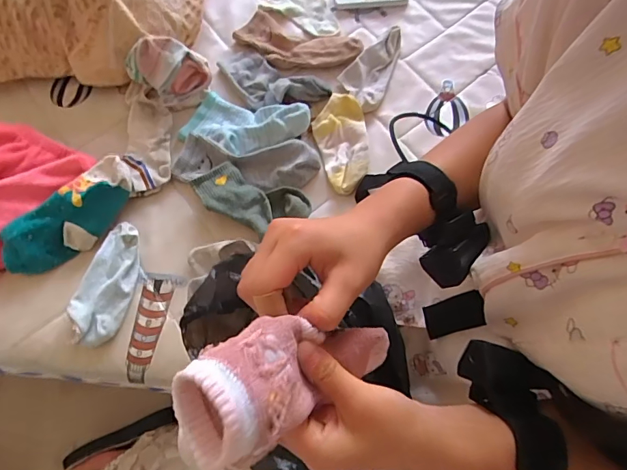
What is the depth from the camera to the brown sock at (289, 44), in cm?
72.7
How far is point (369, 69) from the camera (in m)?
0.708
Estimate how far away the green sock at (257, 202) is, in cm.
62.7
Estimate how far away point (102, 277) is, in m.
0.571
